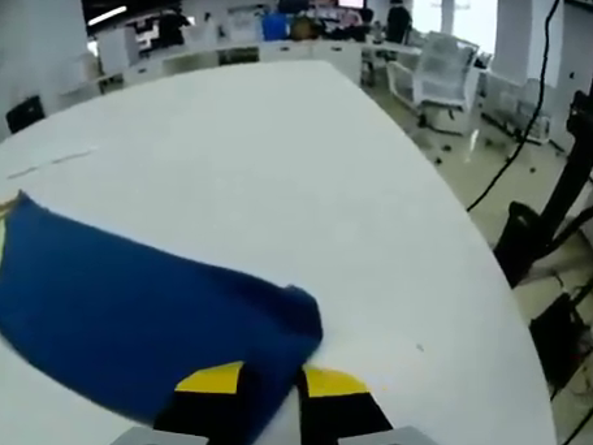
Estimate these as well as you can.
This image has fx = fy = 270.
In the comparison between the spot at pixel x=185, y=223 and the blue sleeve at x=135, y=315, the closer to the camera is the blue sleeve at x=135, y=315.
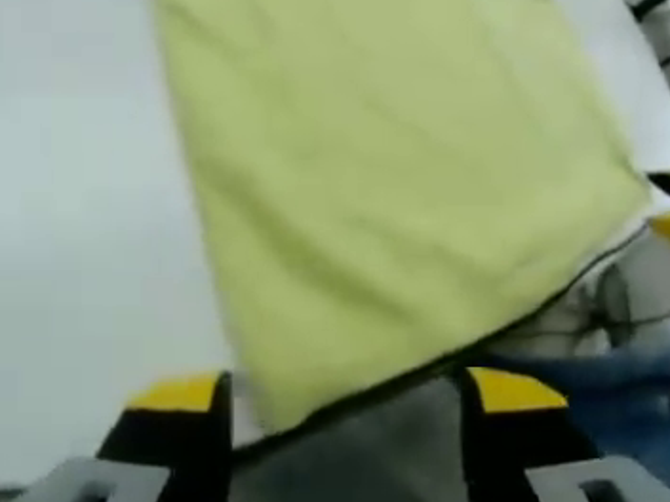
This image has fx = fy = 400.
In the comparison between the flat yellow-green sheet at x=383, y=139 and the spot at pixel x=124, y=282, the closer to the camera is the spot at pixel x=124, y=282.
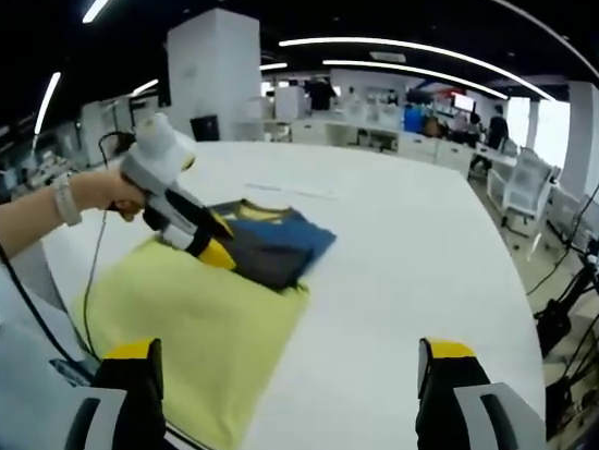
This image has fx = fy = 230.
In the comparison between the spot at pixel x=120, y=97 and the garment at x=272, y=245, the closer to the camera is the garment at x=272, y=245.
